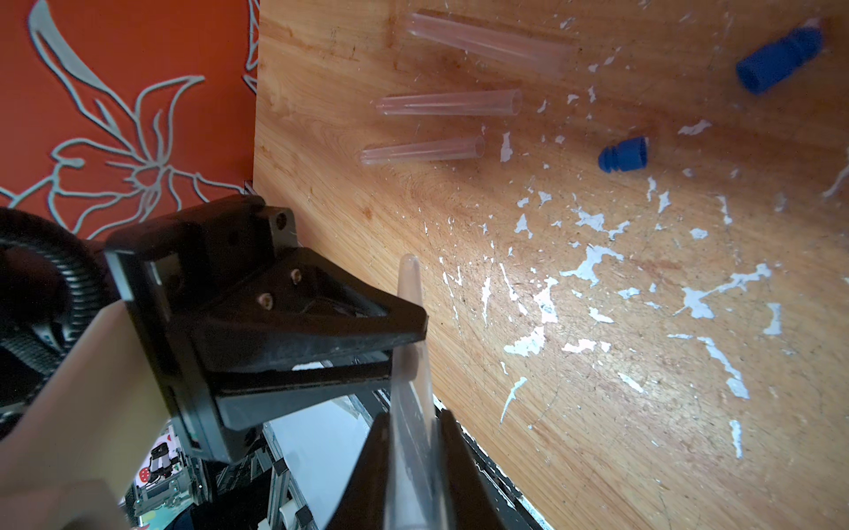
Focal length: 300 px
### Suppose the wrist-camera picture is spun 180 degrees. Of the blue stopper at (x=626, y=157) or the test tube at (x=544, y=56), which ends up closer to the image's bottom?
the test tube

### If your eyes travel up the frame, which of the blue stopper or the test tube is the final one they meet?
the test tube

